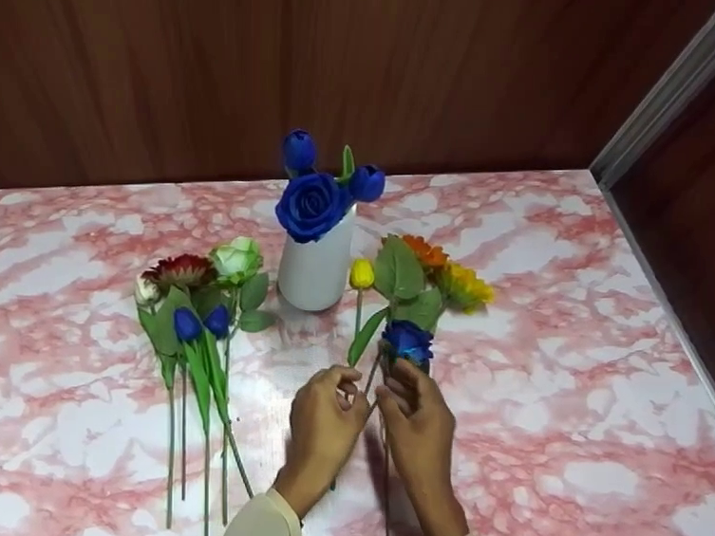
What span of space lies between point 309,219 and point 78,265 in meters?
0.429

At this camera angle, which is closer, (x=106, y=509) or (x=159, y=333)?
(x=106, y=509)

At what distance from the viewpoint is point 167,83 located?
64.0cm

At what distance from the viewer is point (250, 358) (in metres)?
0.663

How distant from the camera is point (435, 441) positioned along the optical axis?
52.6cm

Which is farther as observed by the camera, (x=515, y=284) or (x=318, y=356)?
(x=515, y=284)

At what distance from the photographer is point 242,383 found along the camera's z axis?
2.120 ft

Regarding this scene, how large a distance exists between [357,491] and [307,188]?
36.4 cm

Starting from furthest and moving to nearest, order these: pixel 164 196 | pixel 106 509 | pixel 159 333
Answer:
1. pixel 164 196
2. pixel 159 333
3. pixel 106 509

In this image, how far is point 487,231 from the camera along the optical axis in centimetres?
84.0

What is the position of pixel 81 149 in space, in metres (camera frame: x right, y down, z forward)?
(-0.418, -0.182, 0.695)

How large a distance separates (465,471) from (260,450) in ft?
0.809

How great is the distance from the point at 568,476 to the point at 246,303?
44.5 cm

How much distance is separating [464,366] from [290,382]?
0.234m

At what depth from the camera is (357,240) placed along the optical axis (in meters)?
0.787

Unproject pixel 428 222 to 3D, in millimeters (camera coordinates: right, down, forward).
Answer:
(108, -73, 834)

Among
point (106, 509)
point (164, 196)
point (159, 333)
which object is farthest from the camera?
point (164, 196)

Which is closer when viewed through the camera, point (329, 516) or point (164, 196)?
point (329, 516)

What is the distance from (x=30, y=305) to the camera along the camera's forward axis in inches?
25.25

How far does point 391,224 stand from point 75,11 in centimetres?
53.2

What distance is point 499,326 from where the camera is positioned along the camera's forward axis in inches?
29.68

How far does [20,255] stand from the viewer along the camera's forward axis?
0.676 m

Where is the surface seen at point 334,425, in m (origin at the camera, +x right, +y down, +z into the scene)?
(-0.025, 0.159, 0.517)
